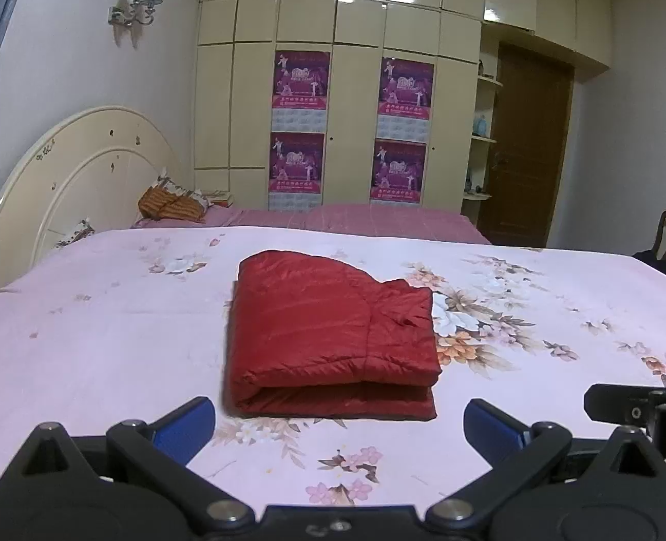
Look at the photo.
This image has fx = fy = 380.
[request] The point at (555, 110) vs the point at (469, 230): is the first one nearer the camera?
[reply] No.
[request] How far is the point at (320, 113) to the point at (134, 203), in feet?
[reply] 4.8 feet.
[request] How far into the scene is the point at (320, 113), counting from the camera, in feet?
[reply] 8.4 feet.
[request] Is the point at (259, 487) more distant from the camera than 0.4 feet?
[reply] Yes.
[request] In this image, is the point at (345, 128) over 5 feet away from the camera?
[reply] Yes.
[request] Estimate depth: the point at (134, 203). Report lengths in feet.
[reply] 5.7 feet.
